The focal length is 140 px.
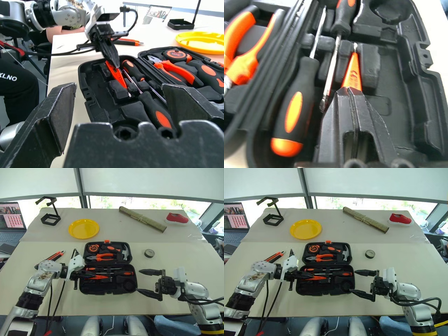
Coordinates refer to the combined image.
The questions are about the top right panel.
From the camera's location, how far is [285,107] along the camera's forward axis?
0.336 feet

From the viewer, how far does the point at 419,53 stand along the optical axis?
0.451 ft

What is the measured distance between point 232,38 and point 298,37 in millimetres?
62

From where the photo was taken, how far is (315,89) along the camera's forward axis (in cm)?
12.8

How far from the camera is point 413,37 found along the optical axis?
0.159 m

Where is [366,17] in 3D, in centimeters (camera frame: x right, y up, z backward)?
(3.8, 8.4, -17.1)

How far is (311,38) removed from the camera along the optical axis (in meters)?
0.147

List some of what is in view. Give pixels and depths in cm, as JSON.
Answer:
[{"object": "small orange tester screwdriver", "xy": [352, 71], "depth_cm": 12.3}]

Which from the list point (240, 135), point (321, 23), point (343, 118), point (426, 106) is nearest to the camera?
point (343, 118)

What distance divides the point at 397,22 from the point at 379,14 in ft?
0.088

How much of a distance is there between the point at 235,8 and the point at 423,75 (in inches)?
8.56

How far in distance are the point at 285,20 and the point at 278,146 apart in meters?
0.129

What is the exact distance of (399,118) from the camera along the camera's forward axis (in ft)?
0.409

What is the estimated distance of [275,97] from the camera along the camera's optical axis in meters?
0.108

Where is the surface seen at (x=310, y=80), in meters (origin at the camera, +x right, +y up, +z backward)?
(-0.022, 0.004, -0.121)

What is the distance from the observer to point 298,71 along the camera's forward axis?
4.97 inches

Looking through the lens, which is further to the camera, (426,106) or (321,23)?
(321,23)

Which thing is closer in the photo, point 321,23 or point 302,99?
point 302,99
